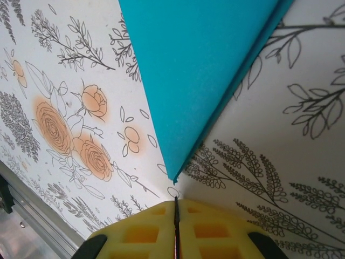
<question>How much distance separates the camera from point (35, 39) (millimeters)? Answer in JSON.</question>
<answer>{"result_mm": 110}</answer>
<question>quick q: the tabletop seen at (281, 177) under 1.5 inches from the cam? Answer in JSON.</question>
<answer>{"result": false}</answer>
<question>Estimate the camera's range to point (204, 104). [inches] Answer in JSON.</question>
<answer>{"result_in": 2.7}</answer>
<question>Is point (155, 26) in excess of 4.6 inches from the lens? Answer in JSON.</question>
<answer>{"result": false}</answer>
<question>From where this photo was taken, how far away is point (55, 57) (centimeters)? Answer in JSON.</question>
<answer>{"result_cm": 10.7}</answer>
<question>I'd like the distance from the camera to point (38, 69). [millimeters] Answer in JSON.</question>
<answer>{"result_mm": 120}</answer>
